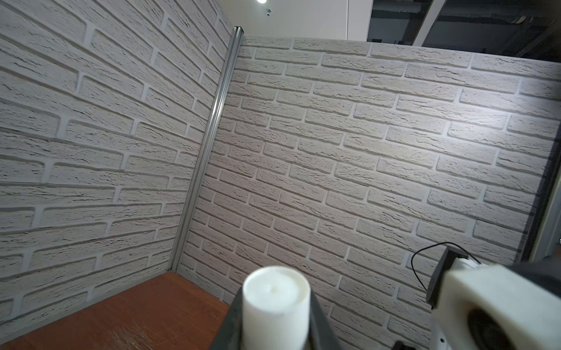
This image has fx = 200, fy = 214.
| sensor-to-spot at pixel 430,236 distance | 56.6cm |
| measured depth of the spot at pixel 457,310 | 7.9cm |
| the spot at pixel 194,93 depth | 69.5cm |
| camera proximity the spot at pixel 430,227 vs the spot at pixel 219,232 | the spot at pixel 430,227 |
| nearer the camera, the spot at pixel 449,151 or the spot at pixel 263,118 | the spot at pixel 449,151 |
